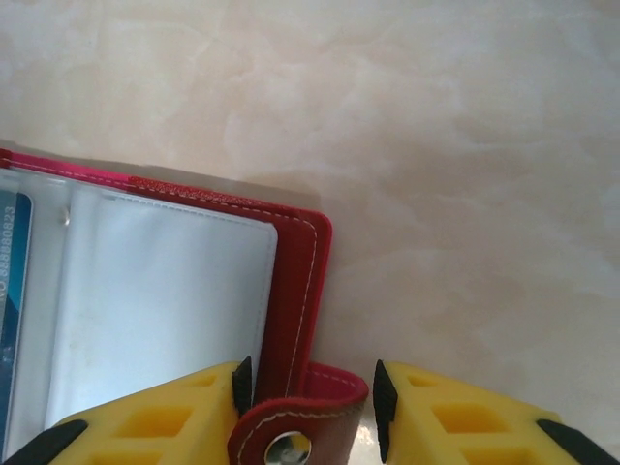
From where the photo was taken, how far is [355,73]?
10.0cm

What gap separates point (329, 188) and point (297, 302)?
3.2 centimetres

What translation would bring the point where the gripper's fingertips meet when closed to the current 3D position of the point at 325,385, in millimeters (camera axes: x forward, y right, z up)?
(9, 4, -5)

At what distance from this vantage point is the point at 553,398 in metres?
0.098

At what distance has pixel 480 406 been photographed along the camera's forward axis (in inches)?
2.68

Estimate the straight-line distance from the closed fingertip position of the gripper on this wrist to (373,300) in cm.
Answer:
2.6

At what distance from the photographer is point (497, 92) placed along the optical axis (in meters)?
0.095

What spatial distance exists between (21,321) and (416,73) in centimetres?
12.8

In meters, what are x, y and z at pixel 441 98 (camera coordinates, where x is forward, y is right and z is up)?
(0.097, 0.034, 0.035)

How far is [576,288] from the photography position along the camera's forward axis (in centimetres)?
9.5

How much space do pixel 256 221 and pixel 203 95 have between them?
4.1 centimetres

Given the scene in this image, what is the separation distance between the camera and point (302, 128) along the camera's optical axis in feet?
0.339

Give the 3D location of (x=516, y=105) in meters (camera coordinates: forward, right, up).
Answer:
(0.094, 0.052, 0.033)

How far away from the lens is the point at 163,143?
110 mm

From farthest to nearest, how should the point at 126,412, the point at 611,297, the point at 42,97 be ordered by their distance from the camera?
1. the point at 42,97
2. the point at 611,297
3. the point at 126,412

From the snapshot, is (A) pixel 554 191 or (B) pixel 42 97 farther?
(B) pixel 42 97

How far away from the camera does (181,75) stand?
0.107m

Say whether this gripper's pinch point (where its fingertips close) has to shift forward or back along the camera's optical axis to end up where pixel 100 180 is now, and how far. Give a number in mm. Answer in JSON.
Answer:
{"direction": "forward", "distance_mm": 18}

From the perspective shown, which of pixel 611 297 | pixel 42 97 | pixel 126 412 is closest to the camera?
pixel 126 412

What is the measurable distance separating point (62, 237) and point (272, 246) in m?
0.063

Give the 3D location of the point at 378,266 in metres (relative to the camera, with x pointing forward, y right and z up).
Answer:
(0.103, 0.018, -0.008)

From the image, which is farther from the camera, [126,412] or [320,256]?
[320,256]

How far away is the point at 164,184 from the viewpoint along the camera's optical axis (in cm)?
11.0

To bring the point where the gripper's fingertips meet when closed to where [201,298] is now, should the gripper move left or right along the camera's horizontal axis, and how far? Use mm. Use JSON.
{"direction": "left", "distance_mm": 29}

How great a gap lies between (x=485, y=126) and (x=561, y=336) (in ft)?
0.187

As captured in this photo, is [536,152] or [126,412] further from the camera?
[536,152]

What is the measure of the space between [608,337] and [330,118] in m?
0.090
